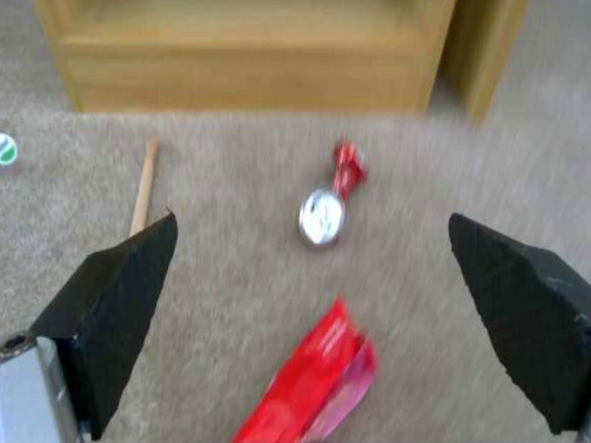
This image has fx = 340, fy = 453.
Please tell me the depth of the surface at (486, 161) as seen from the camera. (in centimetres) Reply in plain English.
The surface at (486, 161) is at a depth of 59.1 cm.

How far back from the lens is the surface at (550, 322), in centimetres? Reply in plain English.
The camera is separated from the surface at (550, 322) by 8.2 cm.

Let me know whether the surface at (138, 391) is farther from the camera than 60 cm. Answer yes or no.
No.

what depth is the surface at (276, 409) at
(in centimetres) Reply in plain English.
The surface at (276, 409) lies at roughly 31.0 cm from the camera.

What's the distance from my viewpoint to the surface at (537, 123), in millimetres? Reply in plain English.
The distance from the camera to the surface at (537, 123) is 678 mm.

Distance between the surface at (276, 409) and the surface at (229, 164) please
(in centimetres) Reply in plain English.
The distance of the surface at (276, 409) from the surface at (229, 164) is about 31.0 cm.

